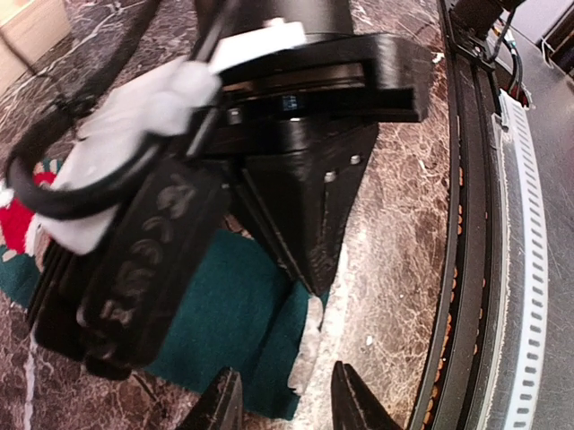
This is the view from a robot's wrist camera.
I'd like the distance from the camera to point (521, 189). (in m) 0.226
Point (419, 62) from point (49, 73), distance? (in m) 0.265
distance camera point (49, 73)
(in m) 0.185
